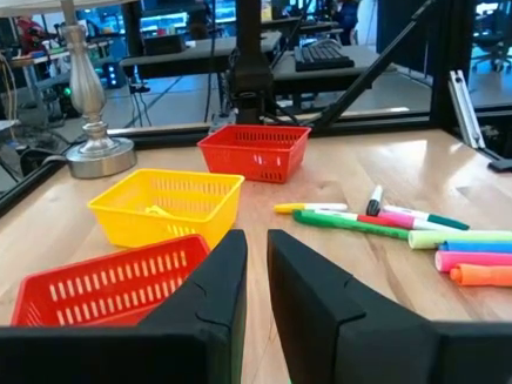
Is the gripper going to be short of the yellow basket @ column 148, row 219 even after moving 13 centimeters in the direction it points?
yes

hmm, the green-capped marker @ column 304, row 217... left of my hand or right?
right

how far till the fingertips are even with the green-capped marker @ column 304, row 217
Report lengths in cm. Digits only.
31.6

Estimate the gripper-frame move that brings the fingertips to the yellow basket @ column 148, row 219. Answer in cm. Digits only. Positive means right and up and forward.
(-8.2, -12.3, 26.5)

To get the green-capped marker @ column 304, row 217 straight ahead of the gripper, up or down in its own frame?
down

